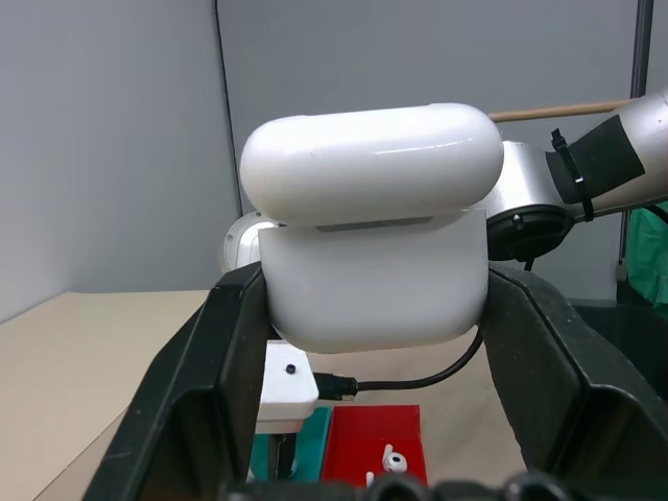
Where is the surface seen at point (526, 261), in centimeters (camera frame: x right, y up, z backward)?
(13.1, -0.6, -27.9)

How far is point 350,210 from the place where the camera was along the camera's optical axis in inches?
3.07

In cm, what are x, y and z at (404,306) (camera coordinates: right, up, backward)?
(1.5, -1.2, -8.8)

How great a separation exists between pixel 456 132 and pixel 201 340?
5.7 centimetres

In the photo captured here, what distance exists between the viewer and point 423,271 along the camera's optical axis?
8.7 cm

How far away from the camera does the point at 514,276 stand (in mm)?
85

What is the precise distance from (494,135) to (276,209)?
43mm

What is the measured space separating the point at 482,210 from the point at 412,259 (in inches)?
0.71

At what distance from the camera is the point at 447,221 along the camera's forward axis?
86mm

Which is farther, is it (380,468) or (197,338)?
(380,468)

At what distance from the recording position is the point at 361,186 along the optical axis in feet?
0.246

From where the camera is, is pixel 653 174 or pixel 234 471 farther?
pixel 653 174

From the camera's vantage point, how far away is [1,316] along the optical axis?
0.683 metres

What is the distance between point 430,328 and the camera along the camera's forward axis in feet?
0.292

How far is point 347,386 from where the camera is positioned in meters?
0.277

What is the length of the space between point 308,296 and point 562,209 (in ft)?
0.741

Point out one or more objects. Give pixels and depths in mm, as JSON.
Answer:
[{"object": "white case", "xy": [375, 280], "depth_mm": 88}]
